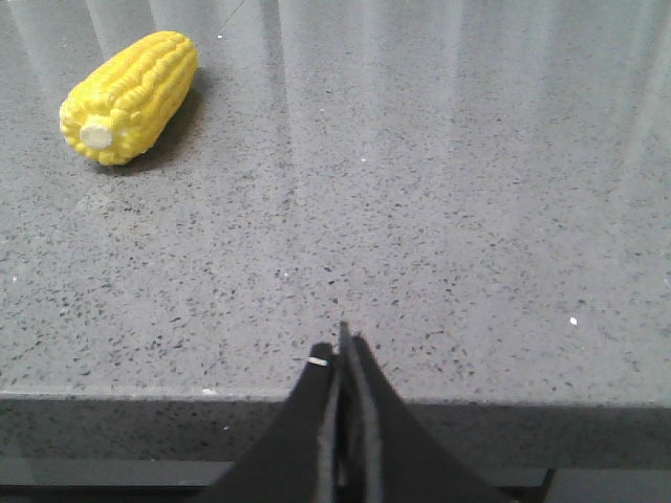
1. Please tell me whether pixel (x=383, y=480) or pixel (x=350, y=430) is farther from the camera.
I'd go with pixel (x=350, y=430).
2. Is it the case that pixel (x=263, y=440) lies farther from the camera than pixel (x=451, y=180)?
No
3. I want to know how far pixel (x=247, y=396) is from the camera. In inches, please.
Depth: 6.6 in.
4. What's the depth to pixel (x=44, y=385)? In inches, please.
About 6.9 in.
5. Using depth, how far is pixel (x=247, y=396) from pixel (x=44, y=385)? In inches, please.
Around 2.7 in.
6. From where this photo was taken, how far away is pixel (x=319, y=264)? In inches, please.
Its depth is about 8.7 in.
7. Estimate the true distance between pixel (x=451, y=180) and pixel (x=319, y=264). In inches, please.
The distance is about 3.8 in.
